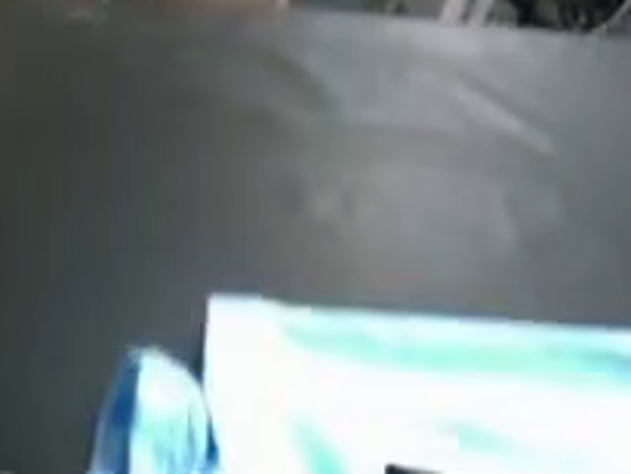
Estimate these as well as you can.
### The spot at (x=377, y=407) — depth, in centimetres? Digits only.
28.9

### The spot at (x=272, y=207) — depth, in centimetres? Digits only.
39.1

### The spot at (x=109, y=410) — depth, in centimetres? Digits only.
27.6

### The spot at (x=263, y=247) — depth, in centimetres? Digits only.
36.6

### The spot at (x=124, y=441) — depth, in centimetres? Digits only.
26.2

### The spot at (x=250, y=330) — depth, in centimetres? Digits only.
31.1

